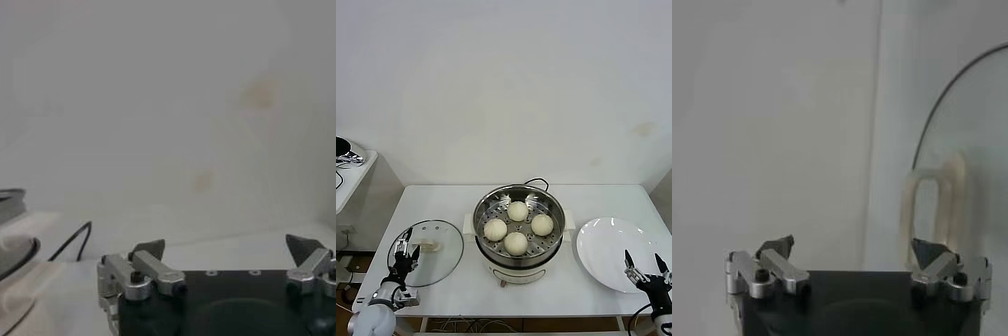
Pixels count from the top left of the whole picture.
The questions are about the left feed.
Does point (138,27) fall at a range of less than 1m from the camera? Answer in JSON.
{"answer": true}
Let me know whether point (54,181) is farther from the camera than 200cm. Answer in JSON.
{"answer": false}
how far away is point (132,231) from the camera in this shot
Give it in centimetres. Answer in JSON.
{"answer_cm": 72.6}
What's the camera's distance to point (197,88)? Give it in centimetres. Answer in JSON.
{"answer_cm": 67.4}
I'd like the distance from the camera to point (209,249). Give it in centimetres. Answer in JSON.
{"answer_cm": 65.3}
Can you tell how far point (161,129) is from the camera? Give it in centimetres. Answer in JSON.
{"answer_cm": 69.2}
